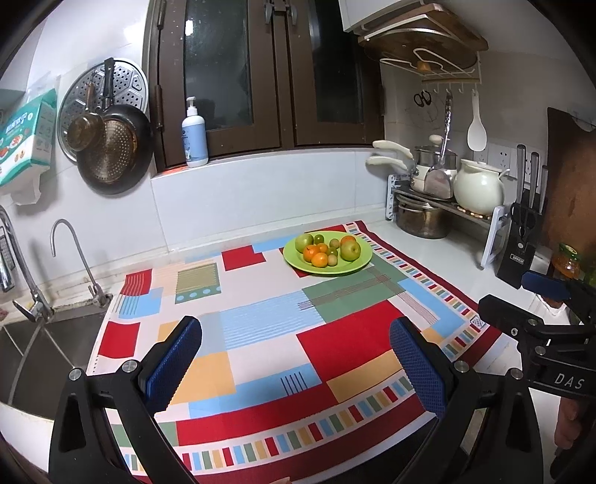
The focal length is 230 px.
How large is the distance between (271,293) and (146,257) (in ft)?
1.246

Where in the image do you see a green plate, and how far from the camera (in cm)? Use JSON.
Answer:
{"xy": [363, 261], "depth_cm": 50.6}

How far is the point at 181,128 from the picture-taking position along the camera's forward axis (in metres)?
0.498

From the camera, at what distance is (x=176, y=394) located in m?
0.246

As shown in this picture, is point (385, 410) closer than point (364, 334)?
Yes

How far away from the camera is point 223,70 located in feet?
1.544

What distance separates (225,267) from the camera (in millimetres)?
552

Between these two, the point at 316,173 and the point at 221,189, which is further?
the point at 316,173

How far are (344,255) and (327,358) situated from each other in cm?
27.2

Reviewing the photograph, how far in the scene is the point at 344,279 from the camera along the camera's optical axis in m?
0.479

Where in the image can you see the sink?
(56, 335)

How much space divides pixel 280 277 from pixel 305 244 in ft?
0.370

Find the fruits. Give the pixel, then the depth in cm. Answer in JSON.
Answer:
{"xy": [325, 248], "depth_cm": 55.2}

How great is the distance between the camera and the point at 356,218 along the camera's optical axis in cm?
73.0

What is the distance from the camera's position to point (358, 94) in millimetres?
630

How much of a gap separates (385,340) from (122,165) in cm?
64.3

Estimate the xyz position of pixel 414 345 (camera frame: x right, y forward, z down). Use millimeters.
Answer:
(50, 82, 39)

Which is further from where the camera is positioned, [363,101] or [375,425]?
[363,101]

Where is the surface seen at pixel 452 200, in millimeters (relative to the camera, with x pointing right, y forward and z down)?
(451, 531, -148)

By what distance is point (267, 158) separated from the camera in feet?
1.851
